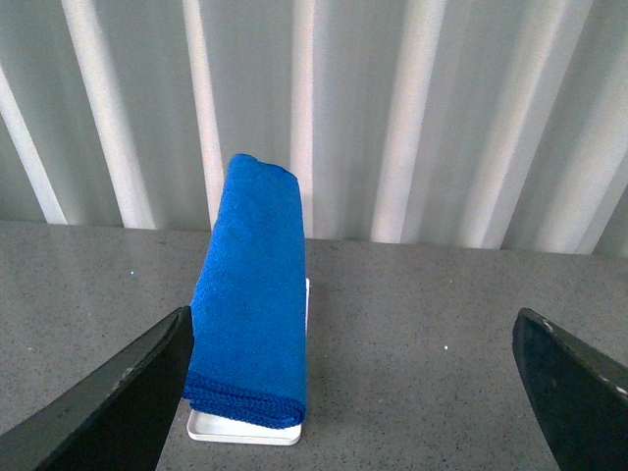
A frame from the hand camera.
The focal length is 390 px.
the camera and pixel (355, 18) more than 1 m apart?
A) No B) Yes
A)
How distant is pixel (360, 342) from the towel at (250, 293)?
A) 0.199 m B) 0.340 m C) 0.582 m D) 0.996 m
A)
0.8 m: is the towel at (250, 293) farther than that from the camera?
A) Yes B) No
B)
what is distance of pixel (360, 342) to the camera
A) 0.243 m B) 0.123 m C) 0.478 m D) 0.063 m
C)
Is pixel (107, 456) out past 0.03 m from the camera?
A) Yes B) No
A)
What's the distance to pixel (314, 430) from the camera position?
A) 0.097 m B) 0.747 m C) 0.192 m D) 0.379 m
D)
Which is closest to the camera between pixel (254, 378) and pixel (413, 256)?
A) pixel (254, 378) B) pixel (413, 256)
A)
